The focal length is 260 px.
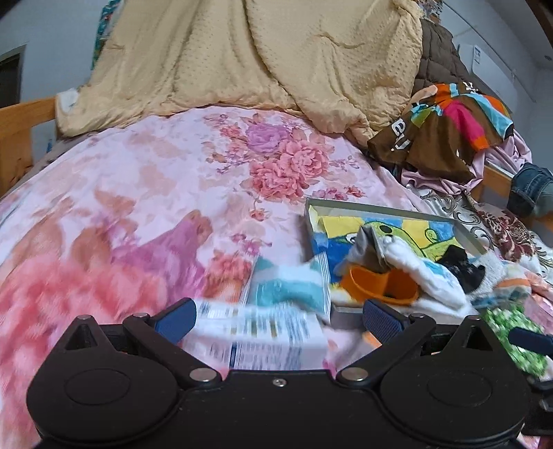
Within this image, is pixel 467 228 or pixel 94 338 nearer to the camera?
pixel 94 338

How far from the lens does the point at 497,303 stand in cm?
24.9

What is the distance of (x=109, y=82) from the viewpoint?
608 mm

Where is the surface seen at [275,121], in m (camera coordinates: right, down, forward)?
(-0.011, -0.334, 0.689)

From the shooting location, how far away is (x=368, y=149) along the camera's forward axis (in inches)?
28.40

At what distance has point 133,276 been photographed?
182 mm

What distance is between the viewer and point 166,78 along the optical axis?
0.63 meters

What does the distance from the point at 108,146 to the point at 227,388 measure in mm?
398

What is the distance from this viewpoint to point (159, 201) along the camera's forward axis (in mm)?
331

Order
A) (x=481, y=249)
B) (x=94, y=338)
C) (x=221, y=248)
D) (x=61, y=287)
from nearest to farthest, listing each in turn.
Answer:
(x=94, y=338), (x=61, y=287), (x=221, y=248), (x=481, y=249)

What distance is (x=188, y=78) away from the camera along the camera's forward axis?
628mm

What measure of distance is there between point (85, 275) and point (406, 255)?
313 mm

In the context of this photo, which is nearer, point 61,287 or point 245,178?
point 61,287

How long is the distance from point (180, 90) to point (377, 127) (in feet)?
2.03

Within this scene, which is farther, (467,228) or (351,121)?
(351,121)

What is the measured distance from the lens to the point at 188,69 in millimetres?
630

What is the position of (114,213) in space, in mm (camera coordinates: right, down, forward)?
(-180, -27, 238)

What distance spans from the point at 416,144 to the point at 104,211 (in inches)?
29.35

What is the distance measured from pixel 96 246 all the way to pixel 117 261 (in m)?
0.03

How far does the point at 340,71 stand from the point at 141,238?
3.149 ft

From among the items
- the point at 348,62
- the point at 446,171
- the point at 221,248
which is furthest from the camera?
the point at 348,62

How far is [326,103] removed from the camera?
0.69 meters

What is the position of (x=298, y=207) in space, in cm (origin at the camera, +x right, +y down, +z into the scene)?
(3.7, -6.1, 50.5)
